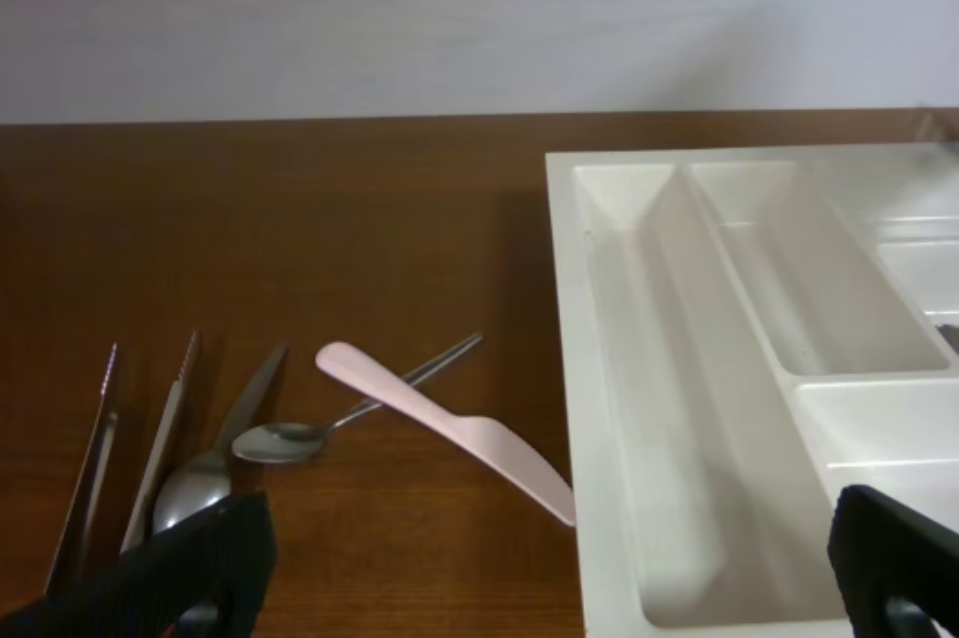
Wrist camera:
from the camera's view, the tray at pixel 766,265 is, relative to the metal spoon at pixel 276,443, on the right.
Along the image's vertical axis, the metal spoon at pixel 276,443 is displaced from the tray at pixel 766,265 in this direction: down.
